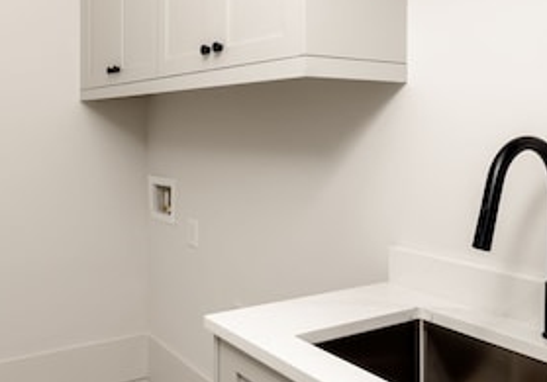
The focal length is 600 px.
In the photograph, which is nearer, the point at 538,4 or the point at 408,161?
the point at 538,4

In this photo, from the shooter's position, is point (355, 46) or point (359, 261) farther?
point (359, 261)

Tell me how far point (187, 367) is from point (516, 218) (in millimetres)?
1635

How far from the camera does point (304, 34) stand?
1385 mm

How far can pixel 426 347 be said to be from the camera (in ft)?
4.82

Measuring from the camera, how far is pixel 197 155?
246 centimetres

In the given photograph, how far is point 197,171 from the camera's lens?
2471 mm

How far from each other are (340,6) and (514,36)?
38 cm

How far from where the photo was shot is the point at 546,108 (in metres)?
1.33

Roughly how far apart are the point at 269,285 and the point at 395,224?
24.4 inches

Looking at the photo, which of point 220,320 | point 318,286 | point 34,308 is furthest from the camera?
point 34,308

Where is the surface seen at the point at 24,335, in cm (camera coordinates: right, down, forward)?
(-110, 63, 255)

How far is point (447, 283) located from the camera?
1520 millimetres

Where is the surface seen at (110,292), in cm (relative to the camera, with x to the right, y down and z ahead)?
(-78, 48, 278)

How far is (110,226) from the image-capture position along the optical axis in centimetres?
275

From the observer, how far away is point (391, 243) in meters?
1.68

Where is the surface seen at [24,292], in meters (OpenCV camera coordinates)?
(-1.10, 0.45, 2.54)

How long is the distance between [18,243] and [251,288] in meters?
1.07

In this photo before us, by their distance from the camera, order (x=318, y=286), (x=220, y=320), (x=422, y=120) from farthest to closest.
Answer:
(x=318, y=286) → (x=422, y=120) → (x=220, y=320)

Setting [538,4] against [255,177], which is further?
[255,177]

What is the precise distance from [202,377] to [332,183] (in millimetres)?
1114

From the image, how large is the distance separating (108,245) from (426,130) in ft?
5.60

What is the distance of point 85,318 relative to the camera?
8.92 feet
